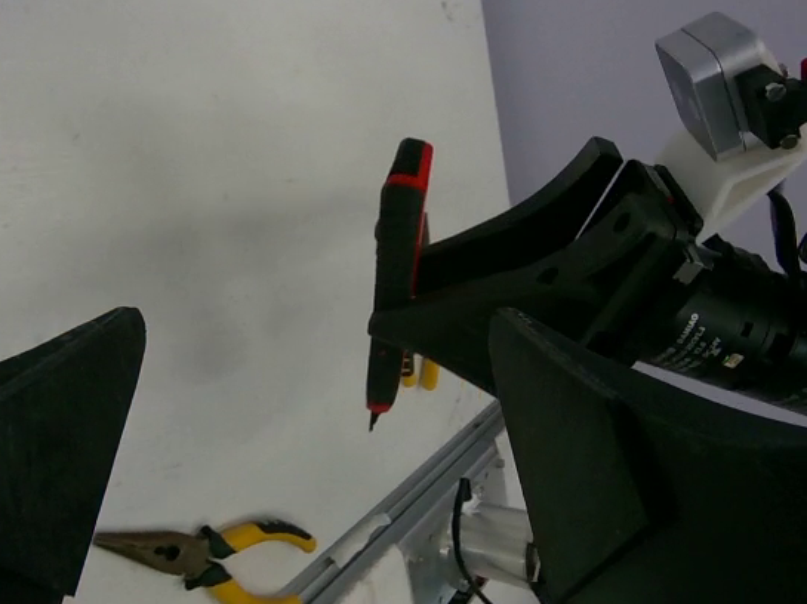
| the screwdriver at (400, 227) side-to-side offset | Right by 3cm |
| fingertip plane to the screwdriver at (400, 227) | 7cm |
| hand lateral shift for the pliers at (173, 552) | Left by 9cm |
